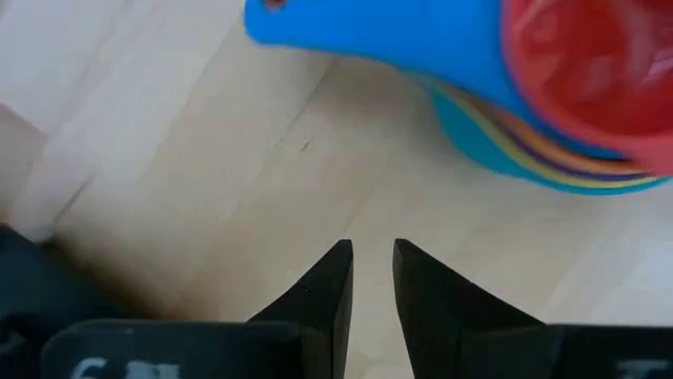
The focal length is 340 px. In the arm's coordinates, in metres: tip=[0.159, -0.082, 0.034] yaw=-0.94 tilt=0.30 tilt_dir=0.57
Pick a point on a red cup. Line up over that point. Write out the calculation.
Red cup: at (594, 75)
Spot straight below the gripper: (360, 229)
Gap right in the picture ≈ 0.059 m
Gap up in the picture ≈ 0.051 m
Picture right, in the arm's axes = (cos(yaw), sin(yaw)) = (cos(-0.94), sin(-0.94)) = (0.590, -0.808)
Picture up, in the arm's axes = (-sin(yaw), cos(yaw)) = (0.808, 0.590)
Move = gap right * picture right + gap up * picture up = 0.059 * (0.590, -0.808) + 0.051 * (0.808, 0.590) = (0.076, -0.018) m
Goal = tip + move = (0.159, -0.082) + (0.076, -0.018) = (0.235, -0.100) m
Length of the move = sqrt(0.076^2 + (-0.018)^2) = 0.078 m
Lined up before moving (within 0.02 m)? 0.078 >= 0.02, so no
